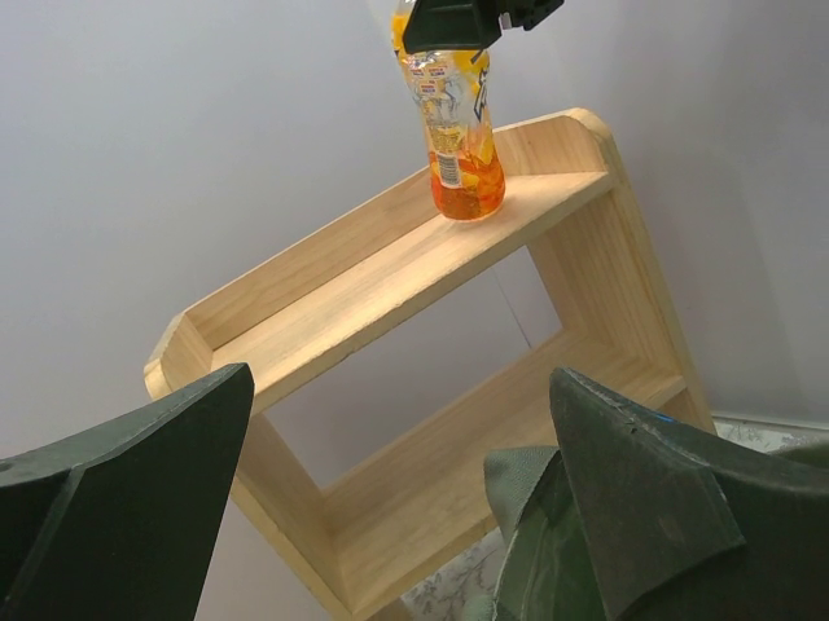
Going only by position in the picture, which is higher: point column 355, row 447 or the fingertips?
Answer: the fingertips
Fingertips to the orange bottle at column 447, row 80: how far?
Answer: about 286 mm
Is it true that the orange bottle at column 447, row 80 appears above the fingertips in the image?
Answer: yes
